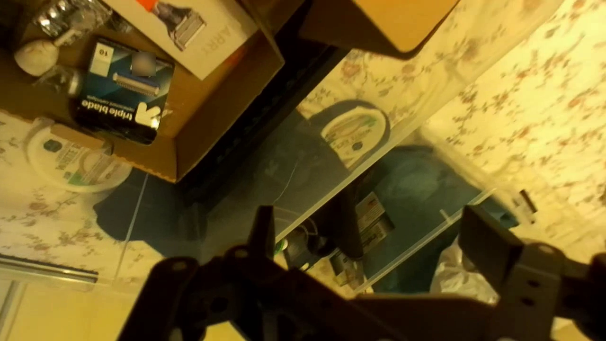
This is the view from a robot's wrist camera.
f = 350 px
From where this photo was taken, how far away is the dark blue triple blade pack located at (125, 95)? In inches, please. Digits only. 18.7
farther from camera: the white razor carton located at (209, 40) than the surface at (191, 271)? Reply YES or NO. YES.
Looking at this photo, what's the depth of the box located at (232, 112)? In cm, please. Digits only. 48.2
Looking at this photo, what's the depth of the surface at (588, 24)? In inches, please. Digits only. 24.7
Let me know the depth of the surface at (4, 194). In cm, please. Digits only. 56.5
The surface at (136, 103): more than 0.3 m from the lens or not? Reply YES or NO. YES.
